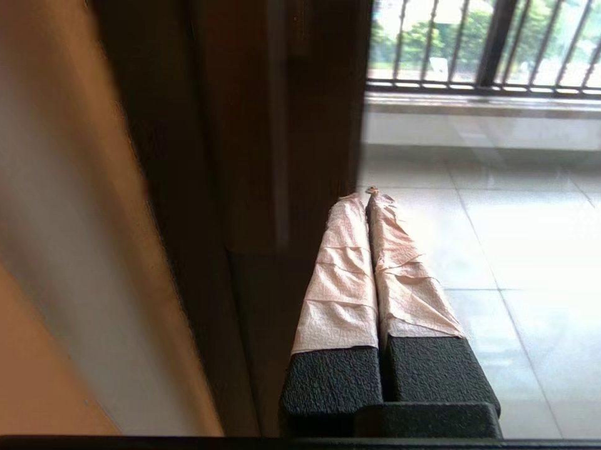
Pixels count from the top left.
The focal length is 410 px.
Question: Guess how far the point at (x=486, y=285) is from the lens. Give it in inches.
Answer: About 52.2 inches.

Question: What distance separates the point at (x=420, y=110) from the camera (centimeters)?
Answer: Approximately 175.0 centimeters.

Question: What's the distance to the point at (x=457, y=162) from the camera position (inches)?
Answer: Approximately 72.0 inches.

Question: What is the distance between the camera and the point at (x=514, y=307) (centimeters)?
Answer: Depth: 125.6 centimeters.

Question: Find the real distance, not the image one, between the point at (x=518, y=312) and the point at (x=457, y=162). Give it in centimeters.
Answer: The distance is about 81.3 centimeters.

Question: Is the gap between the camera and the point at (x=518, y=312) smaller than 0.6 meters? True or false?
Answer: false

